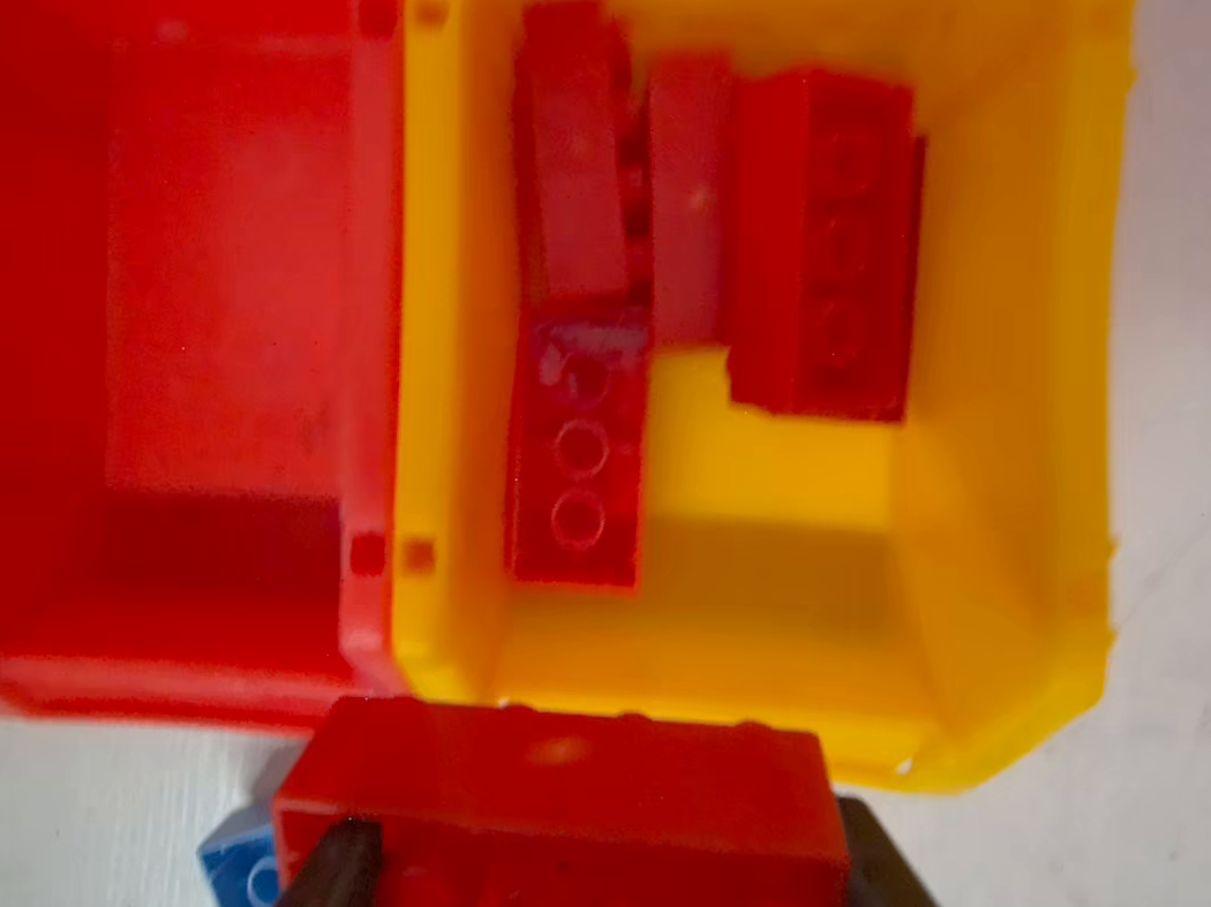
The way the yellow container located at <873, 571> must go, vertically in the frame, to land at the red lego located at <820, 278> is up.
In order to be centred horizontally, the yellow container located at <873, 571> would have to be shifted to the left.
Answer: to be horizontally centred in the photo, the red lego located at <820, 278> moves left.
